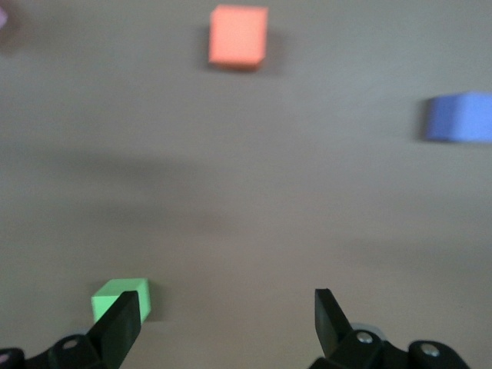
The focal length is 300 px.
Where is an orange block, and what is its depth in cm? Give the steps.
Location: (238, 27)
Edges: (209, 35), (266, 38)
Apparent span = √((266 - 209)² + (38 - 35)²) = 57 px
Physical span ≈ 7.0 cm
Depth = focal length × physical span / apparent span = 300 × 7.0 / 57 = 36.8 cm
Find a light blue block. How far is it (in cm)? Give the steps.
Location: (460, 118)
Edges: (458, 94), (458, 141)
Apparent span = 141 - 94 = 47 px
Physical span ≈ 6.0 cm
Depth = focal length × physical span / apparent span = 300 × 6.0 / 47 = 38.3 cm
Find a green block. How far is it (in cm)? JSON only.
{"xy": [115, 287], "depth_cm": 44.8}
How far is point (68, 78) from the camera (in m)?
0.432
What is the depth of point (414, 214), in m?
0.462
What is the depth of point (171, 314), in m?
0.511
